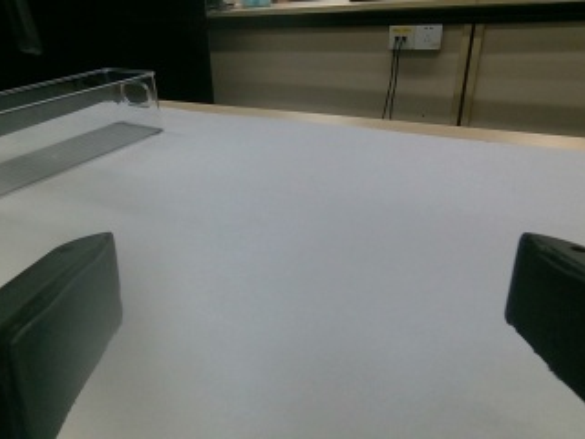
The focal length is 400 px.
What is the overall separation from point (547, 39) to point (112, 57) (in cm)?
132.5

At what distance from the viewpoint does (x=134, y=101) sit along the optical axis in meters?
0.454

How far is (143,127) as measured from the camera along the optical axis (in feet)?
1.554

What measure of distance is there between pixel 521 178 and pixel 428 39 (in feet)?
4.000

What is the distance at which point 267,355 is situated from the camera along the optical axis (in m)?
0.190

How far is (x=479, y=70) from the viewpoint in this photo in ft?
4.538

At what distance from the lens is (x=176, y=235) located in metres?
0.288

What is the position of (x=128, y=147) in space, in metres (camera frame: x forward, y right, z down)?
(0.460, -0.193, -0.085)

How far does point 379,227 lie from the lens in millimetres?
280

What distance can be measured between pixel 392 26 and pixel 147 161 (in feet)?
4.065

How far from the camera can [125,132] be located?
0.454 metres

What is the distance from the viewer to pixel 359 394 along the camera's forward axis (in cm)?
17.1

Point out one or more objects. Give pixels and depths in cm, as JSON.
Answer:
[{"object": "wall socket", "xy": [414, 37], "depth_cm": 137.8}]

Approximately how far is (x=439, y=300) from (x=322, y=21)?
1404 millimetres

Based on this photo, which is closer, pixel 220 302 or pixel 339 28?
pixel 220 302

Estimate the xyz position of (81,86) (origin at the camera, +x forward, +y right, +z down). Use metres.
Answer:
(0.483, -0.264, -0.166)

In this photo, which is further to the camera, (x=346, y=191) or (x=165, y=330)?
(x=346, y=191)

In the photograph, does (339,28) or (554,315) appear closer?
(554,315)
